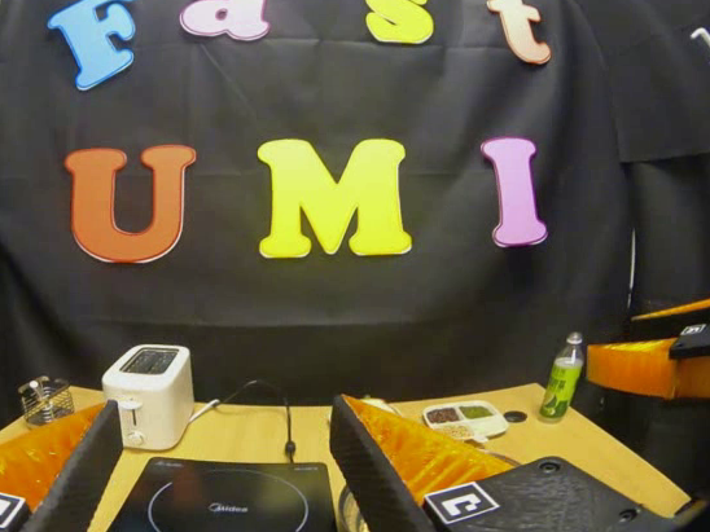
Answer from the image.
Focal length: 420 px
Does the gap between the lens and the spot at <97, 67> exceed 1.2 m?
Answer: No
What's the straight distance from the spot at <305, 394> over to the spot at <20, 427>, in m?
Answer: 0.586 m
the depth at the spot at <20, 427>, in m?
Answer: 0.482 m
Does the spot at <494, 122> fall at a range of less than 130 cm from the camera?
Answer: Yes
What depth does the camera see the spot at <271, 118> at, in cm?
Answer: 82.7 cm
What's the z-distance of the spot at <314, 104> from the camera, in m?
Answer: 0.846 m
